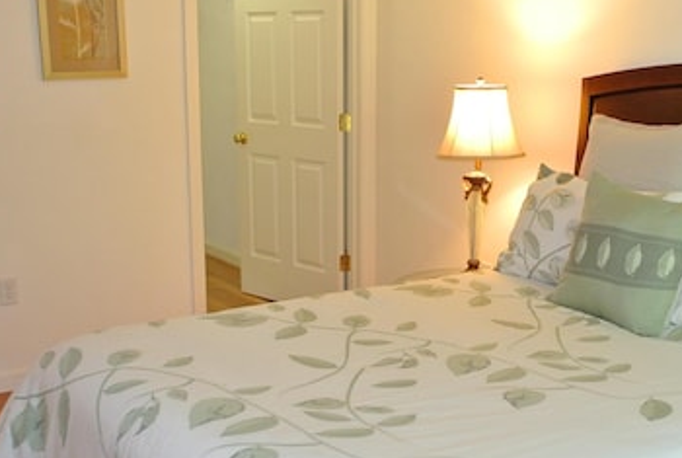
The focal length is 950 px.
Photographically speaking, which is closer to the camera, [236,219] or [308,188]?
[308,188]

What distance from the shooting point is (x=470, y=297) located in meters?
2.92

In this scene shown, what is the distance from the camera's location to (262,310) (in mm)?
2757

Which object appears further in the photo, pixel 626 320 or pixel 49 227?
pixel 49 227

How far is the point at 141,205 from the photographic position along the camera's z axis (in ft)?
14.3

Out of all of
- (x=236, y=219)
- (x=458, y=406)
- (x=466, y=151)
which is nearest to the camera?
(x=458, y=406)

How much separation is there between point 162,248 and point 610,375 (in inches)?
106

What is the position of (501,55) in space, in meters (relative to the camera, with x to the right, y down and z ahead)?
(0.69, -0.75, 4.07)

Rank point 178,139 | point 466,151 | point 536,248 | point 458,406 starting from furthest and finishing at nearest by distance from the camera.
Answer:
point 178,139
point 466,151
point 536,248
point 458,406

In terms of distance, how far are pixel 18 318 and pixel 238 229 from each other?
88.3 inches

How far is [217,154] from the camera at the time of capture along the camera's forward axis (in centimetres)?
645

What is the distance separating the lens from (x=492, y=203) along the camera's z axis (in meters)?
4.21

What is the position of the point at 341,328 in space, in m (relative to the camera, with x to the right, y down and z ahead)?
(0.00, 0.27, 2.58)

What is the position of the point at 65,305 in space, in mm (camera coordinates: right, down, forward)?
(-1173, 330, 4208)

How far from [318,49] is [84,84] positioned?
1.27 m

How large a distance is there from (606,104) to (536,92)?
46 centimetres

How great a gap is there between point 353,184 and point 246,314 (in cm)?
225

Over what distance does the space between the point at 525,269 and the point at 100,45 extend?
211 centimetres

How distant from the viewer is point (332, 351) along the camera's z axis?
2.38 meters

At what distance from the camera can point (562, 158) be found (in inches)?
152

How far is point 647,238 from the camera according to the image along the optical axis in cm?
254

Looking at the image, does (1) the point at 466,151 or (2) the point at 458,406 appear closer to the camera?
(2) the point at 458,406

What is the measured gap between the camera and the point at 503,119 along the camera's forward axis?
3.73m
